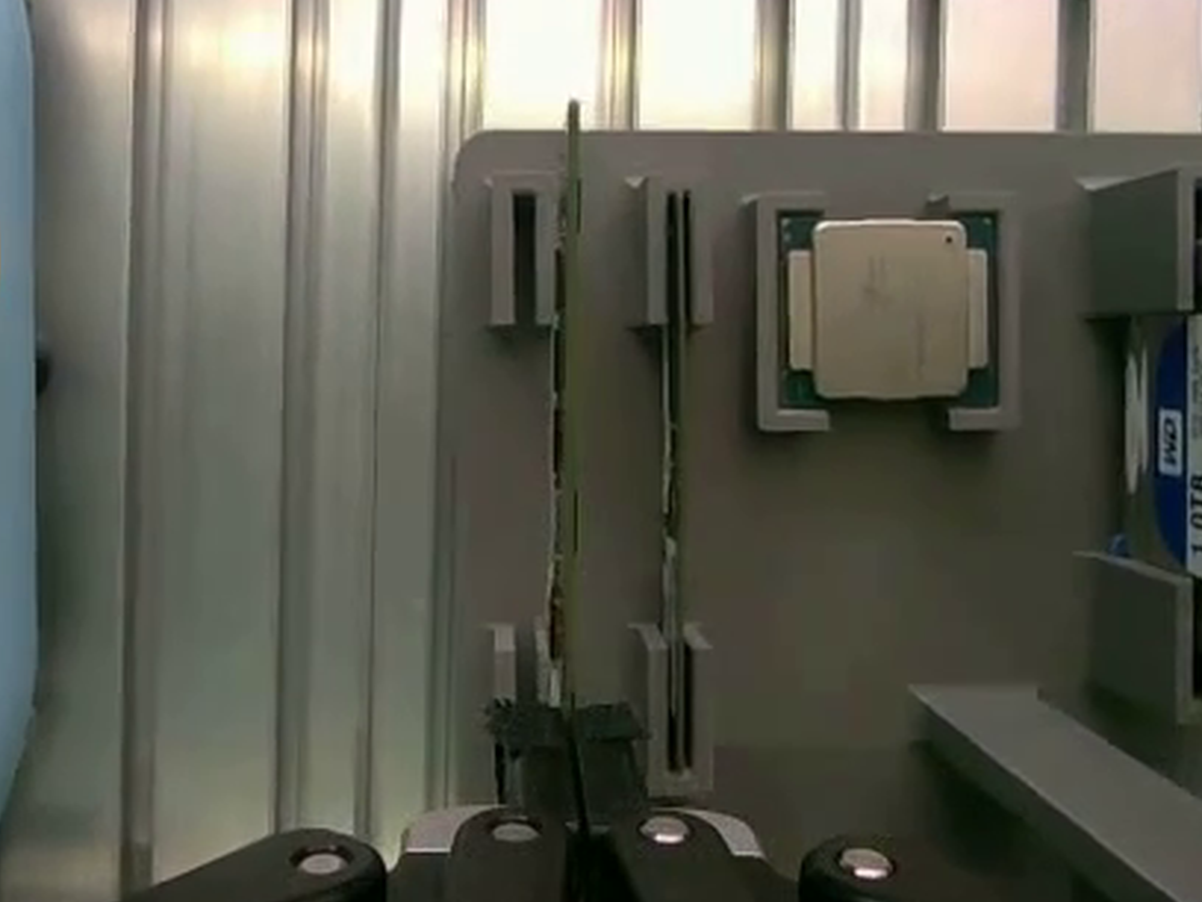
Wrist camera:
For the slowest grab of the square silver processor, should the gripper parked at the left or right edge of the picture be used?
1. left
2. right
1. left
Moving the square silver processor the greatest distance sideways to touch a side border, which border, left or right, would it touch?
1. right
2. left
2. left
